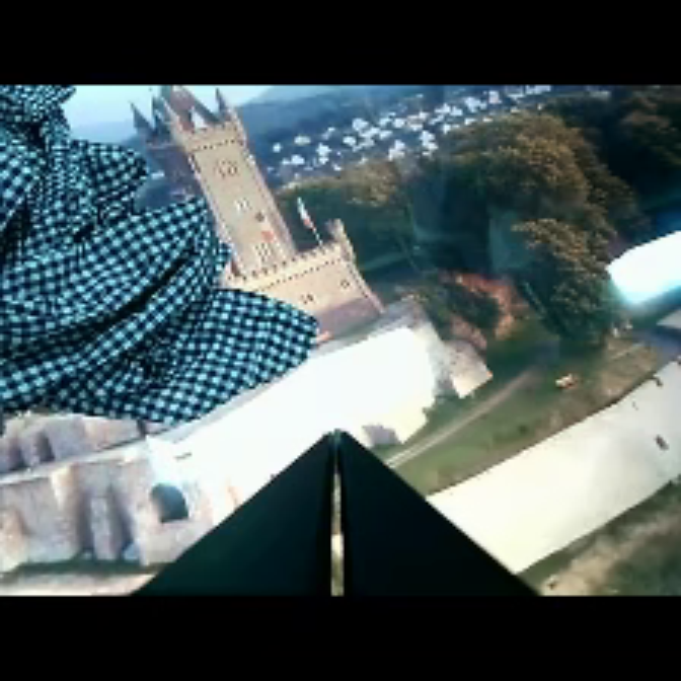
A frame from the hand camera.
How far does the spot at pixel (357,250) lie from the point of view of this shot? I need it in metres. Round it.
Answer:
0.63 metres
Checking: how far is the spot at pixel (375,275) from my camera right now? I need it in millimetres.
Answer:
616 millimetres
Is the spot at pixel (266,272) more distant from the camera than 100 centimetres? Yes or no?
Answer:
No
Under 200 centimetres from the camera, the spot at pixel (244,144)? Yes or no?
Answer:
Yes
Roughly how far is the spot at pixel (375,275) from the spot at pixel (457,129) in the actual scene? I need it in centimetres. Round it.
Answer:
17 centimetres
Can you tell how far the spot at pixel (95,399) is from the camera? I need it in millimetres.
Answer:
548 millimetres
